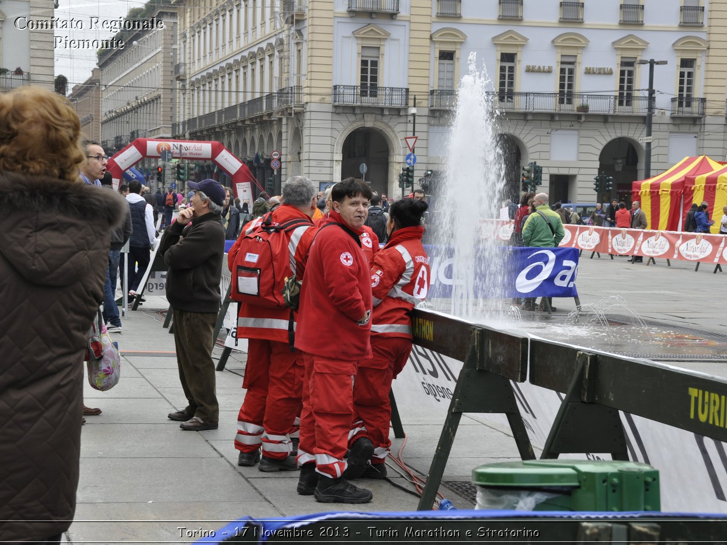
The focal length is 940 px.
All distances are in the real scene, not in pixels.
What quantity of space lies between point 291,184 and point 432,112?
45716 mm

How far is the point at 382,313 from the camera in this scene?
5.95 metres

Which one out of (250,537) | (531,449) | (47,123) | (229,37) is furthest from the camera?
(229,37)

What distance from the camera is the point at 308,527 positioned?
7.24 ft

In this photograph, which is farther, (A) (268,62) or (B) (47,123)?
(A) (268,62)

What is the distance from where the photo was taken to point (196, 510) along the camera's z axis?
195 inches

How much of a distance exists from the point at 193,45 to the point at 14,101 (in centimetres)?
7627

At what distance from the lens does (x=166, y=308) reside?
14564 mm

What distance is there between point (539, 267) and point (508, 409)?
1043cm

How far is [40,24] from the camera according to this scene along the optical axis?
110 feet

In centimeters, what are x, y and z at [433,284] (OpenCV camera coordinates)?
(105, 18, 1411)

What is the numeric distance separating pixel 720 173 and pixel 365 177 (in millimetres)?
25841

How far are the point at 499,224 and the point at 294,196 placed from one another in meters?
21.8

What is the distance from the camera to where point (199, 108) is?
241ft

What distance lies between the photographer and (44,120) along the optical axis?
263 cm

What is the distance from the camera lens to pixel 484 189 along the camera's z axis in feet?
73.7

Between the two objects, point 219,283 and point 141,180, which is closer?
point 219,283

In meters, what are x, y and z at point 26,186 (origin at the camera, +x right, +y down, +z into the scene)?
(-0.91, -0.23, 2.53)

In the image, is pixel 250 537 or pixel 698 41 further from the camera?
pixel 698 41

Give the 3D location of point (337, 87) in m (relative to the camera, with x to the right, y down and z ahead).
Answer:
(-1.36, -9.81, 49.99)

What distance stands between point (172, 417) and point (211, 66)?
6607cm

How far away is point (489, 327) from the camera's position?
4921 millimetres

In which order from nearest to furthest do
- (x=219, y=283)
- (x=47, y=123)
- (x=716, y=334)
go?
(x=47, y=123) < (x=219, y=283) < (x=716, y=334)
